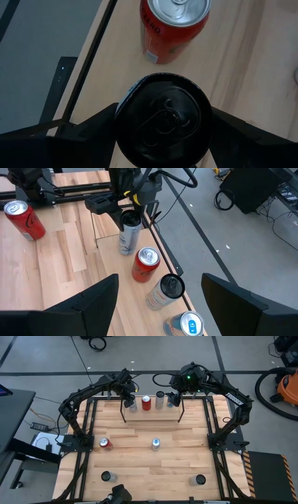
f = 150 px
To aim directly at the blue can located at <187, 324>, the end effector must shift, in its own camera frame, down.
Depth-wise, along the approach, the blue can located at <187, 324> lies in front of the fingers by 14 centimeters.
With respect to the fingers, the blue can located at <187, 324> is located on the right.
